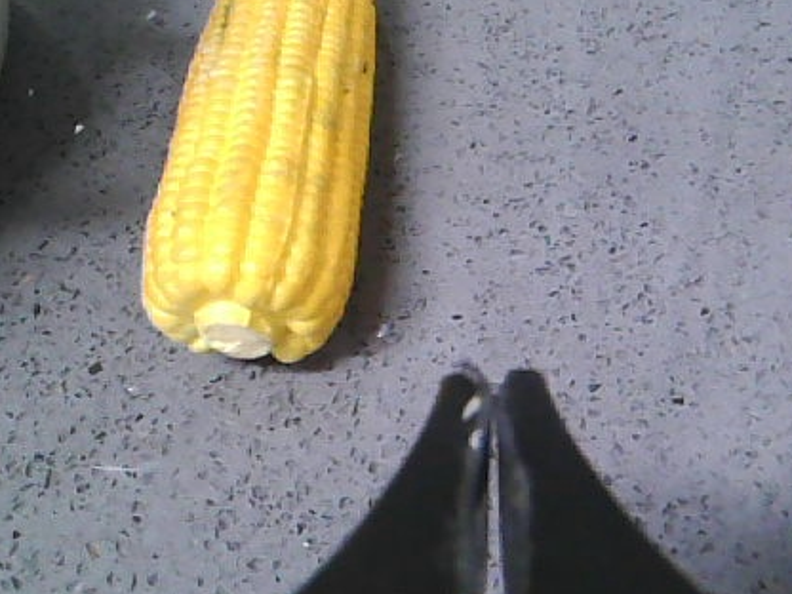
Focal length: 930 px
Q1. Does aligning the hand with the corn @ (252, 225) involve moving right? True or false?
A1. false

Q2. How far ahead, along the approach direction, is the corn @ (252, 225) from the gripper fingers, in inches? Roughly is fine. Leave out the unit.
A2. 4

